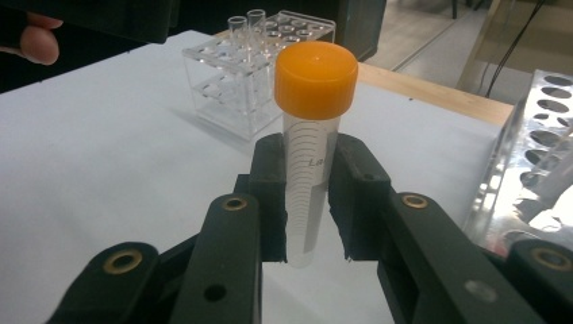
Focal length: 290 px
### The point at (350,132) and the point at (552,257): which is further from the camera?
The point at (350,132).

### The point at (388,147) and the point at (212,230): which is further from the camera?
The point at (388,147).

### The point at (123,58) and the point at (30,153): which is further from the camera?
The point at (123,58).

